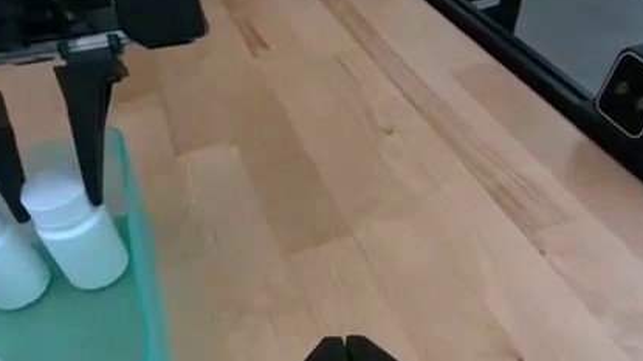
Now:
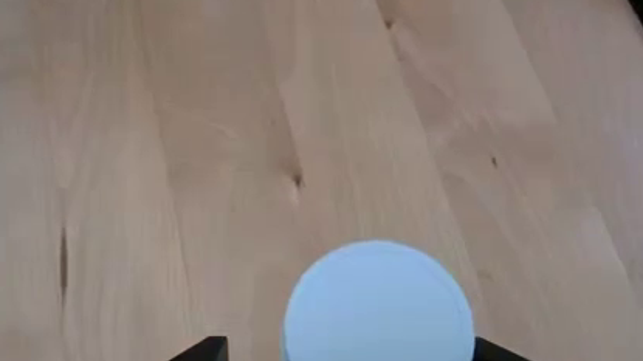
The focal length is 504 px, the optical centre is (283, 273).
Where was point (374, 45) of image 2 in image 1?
[538, 267]
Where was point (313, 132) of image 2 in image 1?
[519, 327]
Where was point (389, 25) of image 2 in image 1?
[543, 253]
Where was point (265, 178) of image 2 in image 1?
out of view
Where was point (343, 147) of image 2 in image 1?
[544, 336]
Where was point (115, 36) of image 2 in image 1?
[354, 275]
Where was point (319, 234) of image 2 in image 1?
out of view
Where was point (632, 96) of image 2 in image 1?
out of view
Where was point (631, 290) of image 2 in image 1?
out of view
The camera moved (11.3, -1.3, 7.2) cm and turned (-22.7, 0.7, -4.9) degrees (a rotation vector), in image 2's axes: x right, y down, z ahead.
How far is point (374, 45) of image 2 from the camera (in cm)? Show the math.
In image 1: (538, 267)
Lens distortion: small
Corrected for the turn = (538, 267) rotated by (22.7, -0.7, 4.9) degrees = (559, 81)
Disparity in x = 559 − 374 = 185 px
Pixels from centre = 559 − 283 = 276 px
Depth = (focal length × move right − pixels from centre × move ahead) / disparity = (504 × 11.3 − 276 × 7.2) / 185 = (5695.2 − 1987.2) / 185 = 3708 / 185 = 20.0 cm
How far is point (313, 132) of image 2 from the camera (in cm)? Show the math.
In image 1: (519, 327)
Lens distortion: small
Corrected for the turn = (519, 327) rotated by (22.7, -0.7, 4.9) degrees = (521, 144)
Disparity in x = 521 − 313 = 208 px
Pixels from centre = 521 − 283 = 238 px
Depth = (focal length × move right − pixels from centre × move ahead) / disparity = (504 × 11.3 − 238 × 7.2) / 208 = (5695.2 − 1713.6) / 208 = 3981.6 / 208 = 19.1 cm
